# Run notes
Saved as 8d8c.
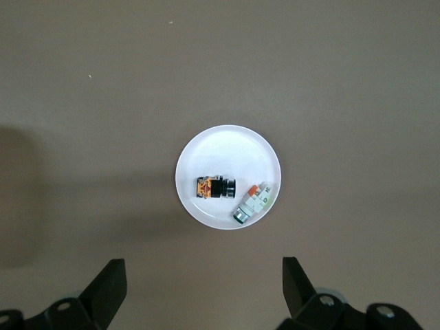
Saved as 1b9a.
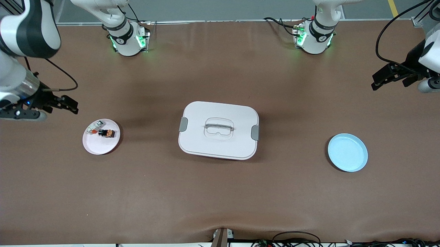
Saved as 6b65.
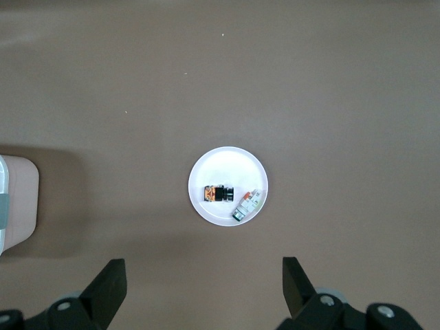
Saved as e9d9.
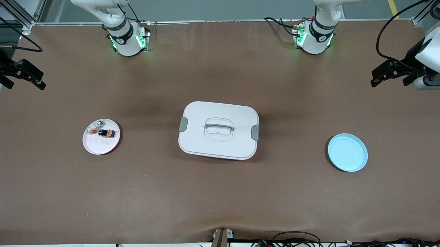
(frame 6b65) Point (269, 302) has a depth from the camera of 25 inches.
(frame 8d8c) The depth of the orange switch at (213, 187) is 18 inches.
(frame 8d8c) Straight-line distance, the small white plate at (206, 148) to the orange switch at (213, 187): 3 inches.
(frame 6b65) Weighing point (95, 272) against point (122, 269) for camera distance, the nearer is point (122, 269).
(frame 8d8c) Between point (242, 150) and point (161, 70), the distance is 8 inches.
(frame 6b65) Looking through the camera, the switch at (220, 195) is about 24 inches away.
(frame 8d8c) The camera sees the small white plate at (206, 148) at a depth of 18 inches.
